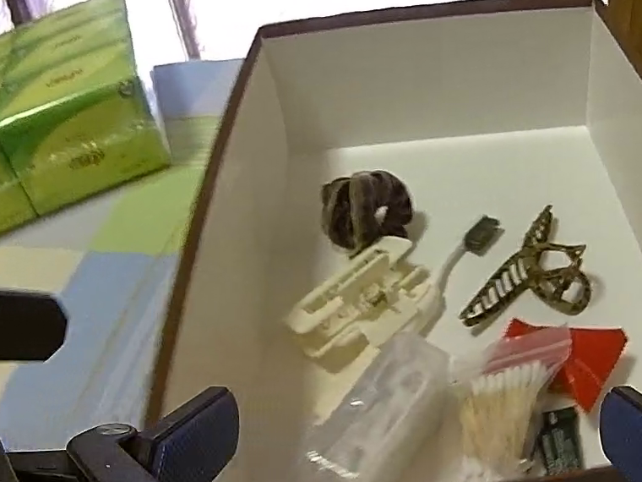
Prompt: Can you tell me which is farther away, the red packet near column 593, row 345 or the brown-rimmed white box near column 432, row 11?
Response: Farther: the brown-rimmed white box

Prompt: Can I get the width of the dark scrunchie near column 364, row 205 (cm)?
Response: It's about 6.0 centimeters across.

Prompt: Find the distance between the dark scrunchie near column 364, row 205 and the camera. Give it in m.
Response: Roughly 0.368 meters.

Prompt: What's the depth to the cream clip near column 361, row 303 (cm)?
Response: Looks like 34.2 centimeters.

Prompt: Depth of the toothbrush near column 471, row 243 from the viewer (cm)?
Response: 39.5 centimeters or so.

